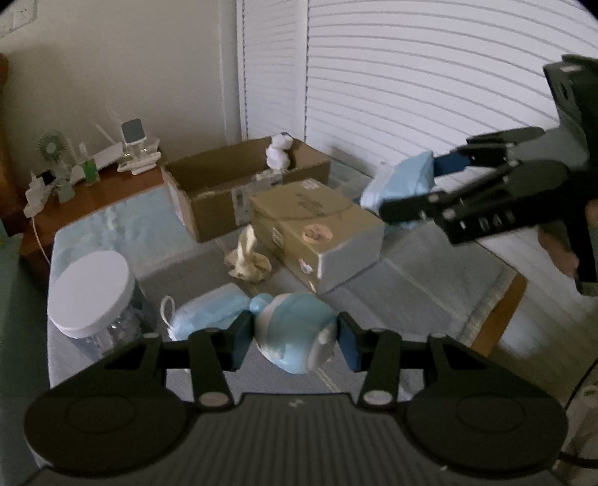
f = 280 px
(1) I need to know: is the surface at (289,235) nearer the camera than the surface at (184,154) is?
Solution: yes
(2) What's the distance to the surface at (459,53) from the camera position (mm)?
Solution: 264
(3) What's the range from the camera to the surface at (184,101) (mm)?
Solution: 853
